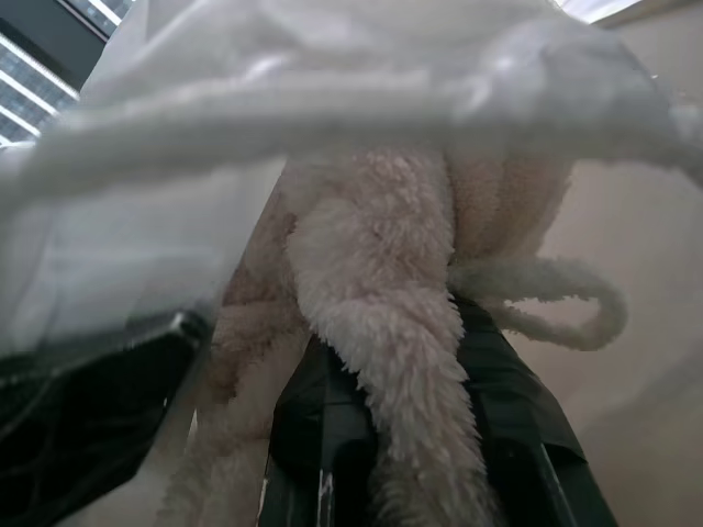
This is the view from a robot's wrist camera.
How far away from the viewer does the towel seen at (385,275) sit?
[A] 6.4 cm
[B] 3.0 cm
A
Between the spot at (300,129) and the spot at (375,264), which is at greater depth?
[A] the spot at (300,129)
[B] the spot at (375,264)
A
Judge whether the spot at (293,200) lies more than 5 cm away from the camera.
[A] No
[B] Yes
B
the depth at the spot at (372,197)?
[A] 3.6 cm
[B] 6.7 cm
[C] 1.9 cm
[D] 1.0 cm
B
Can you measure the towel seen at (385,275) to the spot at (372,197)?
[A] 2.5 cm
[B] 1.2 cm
B
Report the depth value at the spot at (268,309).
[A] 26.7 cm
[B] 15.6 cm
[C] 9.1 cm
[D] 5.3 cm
C
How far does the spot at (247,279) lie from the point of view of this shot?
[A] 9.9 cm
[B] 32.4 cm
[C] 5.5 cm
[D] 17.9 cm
A
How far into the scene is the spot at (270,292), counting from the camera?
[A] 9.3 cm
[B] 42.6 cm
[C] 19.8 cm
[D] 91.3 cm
A
